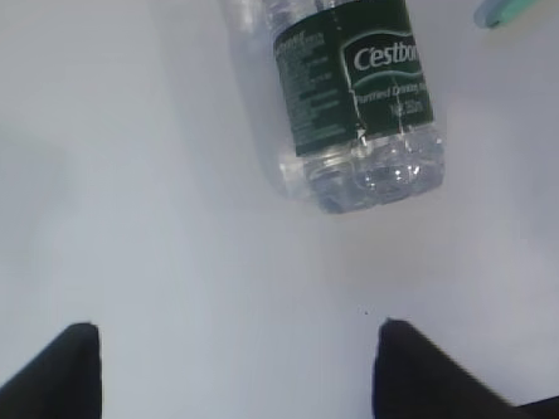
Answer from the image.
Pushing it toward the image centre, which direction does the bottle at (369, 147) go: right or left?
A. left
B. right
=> A
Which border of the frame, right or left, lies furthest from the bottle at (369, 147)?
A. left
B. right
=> A
